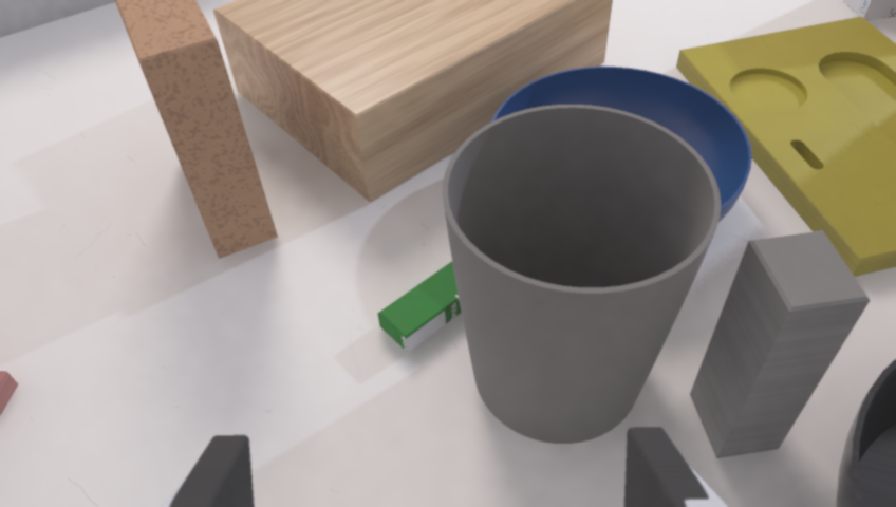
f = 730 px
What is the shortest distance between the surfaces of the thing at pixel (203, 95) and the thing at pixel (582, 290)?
10 centimetres
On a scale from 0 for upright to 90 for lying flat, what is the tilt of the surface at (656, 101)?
22°
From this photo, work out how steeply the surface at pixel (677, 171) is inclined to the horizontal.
87°
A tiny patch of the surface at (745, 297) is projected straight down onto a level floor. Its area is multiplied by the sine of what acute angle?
0°
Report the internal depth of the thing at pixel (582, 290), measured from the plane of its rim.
8 centimetres
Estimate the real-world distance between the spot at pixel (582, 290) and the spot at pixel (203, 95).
16 centimetres
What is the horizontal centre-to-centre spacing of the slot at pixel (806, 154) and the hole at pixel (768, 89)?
5 centimetres
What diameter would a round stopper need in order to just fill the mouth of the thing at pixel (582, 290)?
7 centimetres
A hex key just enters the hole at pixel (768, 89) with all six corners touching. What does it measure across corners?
4 centimetres
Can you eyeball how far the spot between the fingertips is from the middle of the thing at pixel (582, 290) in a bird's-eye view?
10 centimetres
